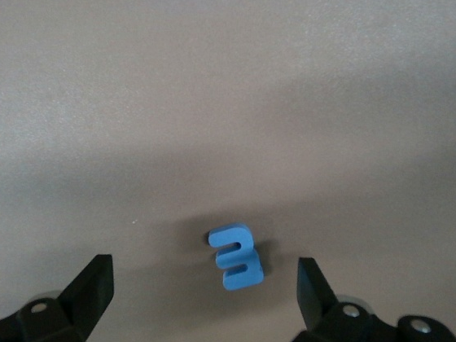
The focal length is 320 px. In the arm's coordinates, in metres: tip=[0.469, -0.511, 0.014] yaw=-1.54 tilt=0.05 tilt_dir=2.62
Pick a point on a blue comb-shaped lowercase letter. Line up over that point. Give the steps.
Blue comb-shaped lowercase letter: at (238, 257)
Spot straight below the gripper: (209, 253)
Gap right in the picture: about 0.017 m
Gap up in the picture: about 0.000 m
Picture right, in the arm's axes = (cos(yaw), sin(yaw)) = (cos(-1.54), sin(-1.54)) = (0.031, -1.000)
Picture up, in the arm's axes = (-sin(yaw), cos(yaw)) = (1.000, 0.031)
Move = gap right * picture right + gap up * picture up = 0.017 * (0.031, -1.000) + 0.000 * (1.000, 0.031) = (0.001, -0.017) m
Target = tip + move = (0.469, -0.511) + (0.001, -0.017) = (0.470, -0.528) m
Length of the move = sqrt(0.001^2 + (-0.017)^2) = 0.017 m
Lined up before moving (within 0.02 m)? 0.017 < 0.02, so yes
